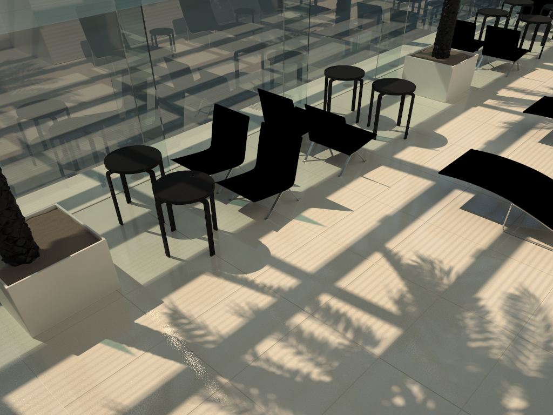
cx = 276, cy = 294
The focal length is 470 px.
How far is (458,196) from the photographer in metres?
6.41

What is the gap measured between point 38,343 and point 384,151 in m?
5.65

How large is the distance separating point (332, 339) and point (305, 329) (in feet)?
0.95

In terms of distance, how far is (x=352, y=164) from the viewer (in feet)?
23.4

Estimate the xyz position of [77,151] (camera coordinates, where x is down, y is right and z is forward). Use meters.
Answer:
(-1.78, -2.46, 5.82)

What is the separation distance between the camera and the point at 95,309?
15.9 ft

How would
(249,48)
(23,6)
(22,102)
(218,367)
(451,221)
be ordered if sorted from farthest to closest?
(249,48) → (451,221) → (22,102) → (23,6) → (218,367)

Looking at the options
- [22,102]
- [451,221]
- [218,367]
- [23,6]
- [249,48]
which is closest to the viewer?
[218,367]

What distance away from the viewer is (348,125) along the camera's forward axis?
288 inches

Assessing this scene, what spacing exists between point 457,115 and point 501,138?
105 centimetres

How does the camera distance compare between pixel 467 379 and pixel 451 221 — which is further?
pixel 451 221

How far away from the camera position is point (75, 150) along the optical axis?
580cm

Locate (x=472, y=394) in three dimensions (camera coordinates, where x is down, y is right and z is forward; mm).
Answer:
(853, 1692, 4059)

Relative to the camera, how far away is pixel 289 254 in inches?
217

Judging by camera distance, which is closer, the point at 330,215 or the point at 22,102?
the point at 22,102

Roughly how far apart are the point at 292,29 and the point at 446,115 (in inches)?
124

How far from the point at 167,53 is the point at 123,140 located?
1.24m

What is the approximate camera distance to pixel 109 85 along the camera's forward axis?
5.74 metres

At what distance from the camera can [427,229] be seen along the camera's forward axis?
231 inches

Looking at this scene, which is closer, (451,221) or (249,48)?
(451,221)

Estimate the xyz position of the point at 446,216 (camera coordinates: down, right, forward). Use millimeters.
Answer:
(-1015, 2189, 6069)

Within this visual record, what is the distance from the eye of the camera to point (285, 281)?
16.9 feet

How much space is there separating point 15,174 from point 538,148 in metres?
7.49
